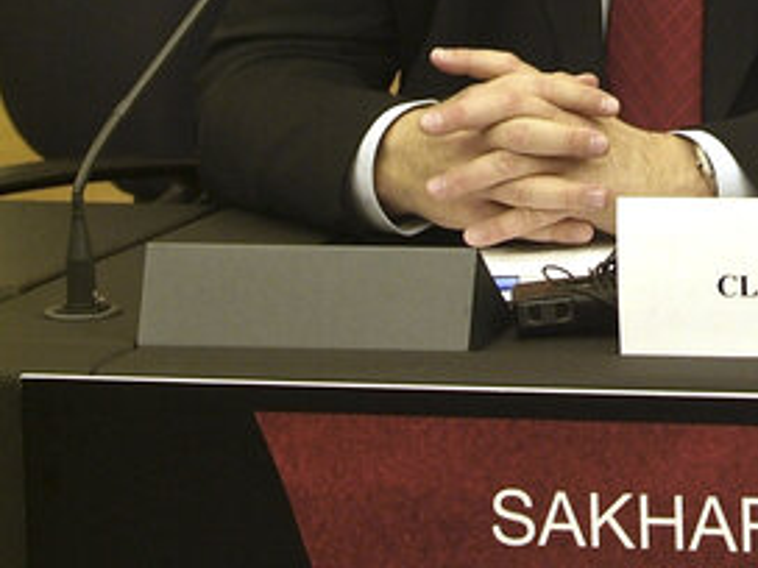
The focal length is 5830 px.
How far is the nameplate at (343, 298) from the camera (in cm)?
430.1
